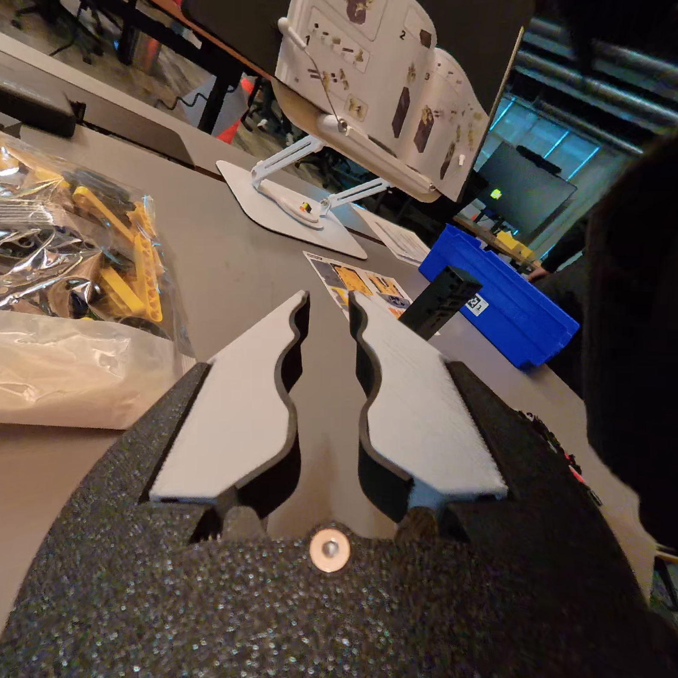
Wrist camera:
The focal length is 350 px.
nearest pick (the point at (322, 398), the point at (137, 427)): point at (137, 427)
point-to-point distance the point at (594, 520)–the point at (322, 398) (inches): 8.0
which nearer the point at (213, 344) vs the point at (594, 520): point at (594, 520)
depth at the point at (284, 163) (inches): 16.6
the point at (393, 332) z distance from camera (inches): 4.3
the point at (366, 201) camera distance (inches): 97.4
